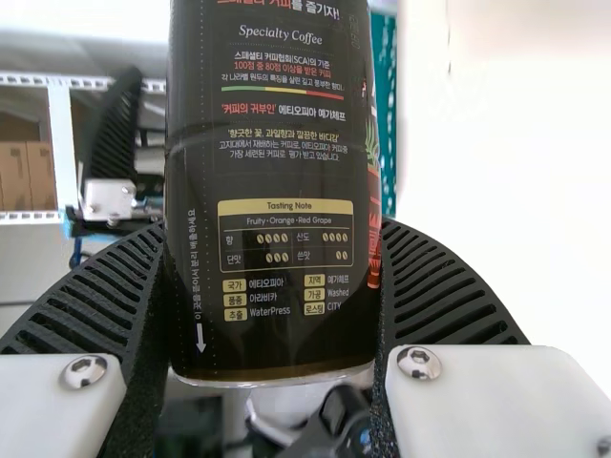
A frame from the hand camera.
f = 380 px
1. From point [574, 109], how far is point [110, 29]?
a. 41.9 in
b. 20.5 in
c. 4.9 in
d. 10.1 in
a.
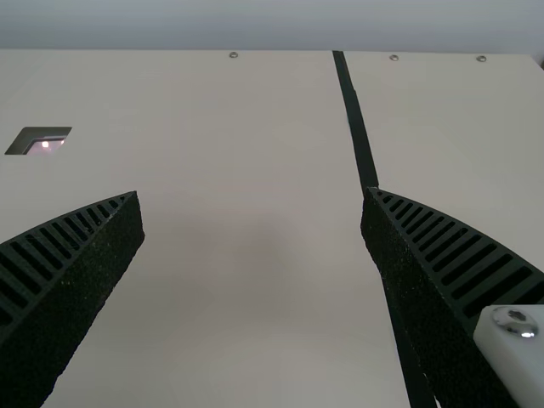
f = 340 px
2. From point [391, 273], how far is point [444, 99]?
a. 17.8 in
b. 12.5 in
a.
